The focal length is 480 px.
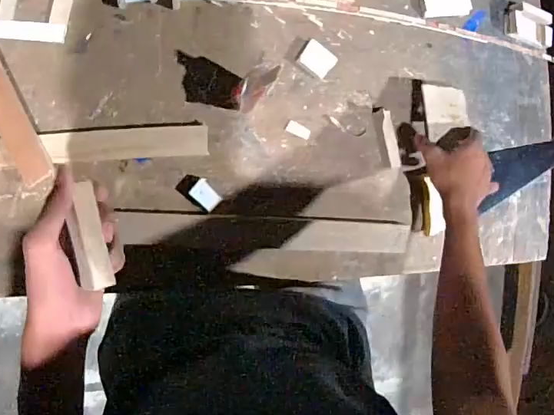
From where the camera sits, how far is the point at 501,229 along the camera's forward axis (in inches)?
29.53

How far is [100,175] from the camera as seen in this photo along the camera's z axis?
1.974 feet

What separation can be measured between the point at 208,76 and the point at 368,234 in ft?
1.055

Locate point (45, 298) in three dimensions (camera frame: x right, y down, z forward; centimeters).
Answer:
(-17.0, 6.6, 31.7)

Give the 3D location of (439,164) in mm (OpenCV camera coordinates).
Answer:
(206, -56, 575)

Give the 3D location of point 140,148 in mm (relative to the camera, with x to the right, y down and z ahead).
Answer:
(-179, -80, 611)

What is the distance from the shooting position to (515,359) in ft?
4.891

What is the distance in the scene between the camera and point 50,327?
12.58 inches

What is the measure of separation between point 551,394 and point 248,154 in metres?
1.558

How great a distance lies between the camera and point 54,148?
0.578 meters

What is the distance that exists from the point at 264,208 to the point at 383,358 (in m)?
1.109

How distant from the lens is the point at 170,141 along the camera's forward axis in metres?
0.622

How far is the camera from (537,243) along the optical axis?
0.772 meters

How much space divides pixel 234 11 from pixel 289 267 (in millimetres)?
372

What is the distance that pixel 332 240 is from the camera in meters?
0.681

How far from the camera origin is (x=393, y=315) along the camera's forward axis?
1.542 m
